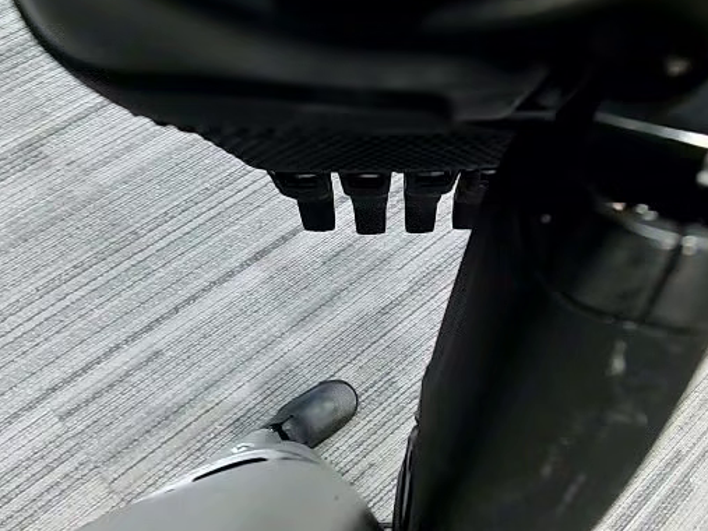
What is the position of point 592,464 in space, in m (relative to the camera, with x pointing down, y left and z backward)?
(0.025, -0.030, -0.050)

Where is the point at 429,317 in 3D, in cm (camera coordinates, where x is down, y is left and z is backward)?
(7.7, -11.0, -61.2)

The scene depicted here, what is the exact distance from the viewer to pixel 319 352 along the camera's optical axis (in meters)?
0.587

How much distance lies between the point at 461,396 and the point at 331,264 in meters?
0.557

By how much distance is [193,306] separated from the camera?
582mm

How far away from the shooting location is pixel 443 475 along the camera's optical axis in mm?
65

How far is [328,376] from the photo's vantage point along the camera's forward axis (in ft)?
1.912

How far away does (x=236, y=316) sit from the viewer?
58.5 cm

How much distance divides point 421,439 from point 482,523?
1.5cm

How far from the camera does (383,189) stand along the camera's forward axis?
0.126 metres

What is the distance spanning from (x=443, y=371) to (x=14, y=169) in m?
0.705

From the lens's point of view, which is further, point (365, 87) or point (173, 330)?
point (173, 330)

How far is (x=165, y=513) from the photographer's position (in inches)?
4.07

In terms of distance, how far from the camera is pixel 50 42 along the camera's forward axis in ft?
0.185

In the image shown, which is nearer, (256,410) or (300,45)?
(300,45)

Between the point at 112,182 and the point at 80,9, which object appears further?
the point at 112,182

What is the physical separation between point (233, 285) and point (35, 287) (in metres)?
0.230

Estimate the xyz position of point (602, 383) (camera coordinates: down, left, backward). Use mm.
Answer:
(14, -29, -47)

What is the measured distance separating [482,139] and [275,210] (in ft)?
1.887

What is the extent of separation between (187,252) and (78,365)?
185mm

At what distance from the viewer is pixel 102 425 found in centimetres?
54.1
